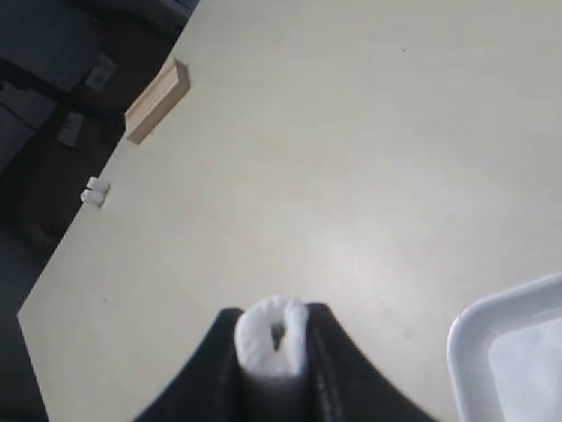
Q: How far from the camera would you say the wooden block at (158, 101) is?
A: 69.6 cm.
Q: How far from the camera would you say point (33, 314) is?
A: 76.1 cm.
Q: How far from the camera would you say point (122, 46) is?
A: 173.6 cm.
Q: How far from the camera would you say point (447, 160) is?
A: 35.6 cm.
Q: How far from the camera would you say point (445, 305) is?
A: 31.8 cm.
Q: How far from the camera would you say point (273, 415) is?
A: 9.7 cm.
